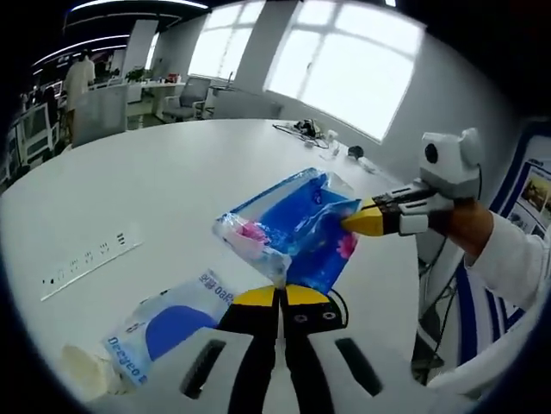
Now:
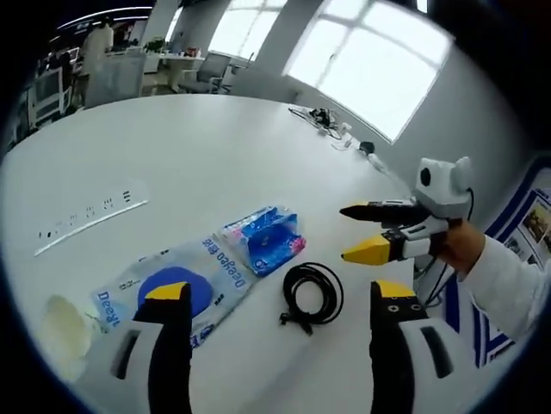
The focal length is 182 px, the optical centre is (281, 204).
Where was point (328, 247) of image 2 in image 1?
hidden
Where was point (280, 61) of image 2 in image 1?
[259, 77]
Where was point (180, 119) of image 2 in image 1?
[165, 151]
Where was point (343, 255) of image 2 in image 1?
moved
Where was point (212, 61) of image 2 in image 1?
[193, 85]
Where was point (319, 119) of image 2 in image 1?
[304, 131]
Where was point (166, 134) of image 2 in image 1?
[153, 169]
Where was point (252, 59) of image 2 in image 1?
[232, 79]
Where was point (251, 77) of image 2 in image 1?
[233, 96]
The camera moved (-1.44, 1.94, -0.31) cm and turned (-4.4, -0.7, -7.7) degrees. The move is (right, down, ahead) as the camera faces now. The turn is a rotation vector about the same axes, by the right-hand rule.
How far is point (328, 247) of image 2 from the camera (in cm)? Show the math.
In image 1: hidden, so can't triangulate
Estimated depth ~ 38.0 cm
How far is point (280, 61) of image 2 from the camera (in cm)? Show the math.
In image 1: (259, 77)
Lens distortion: too large to triangulate
Estimated depth ~ 198.4 cm
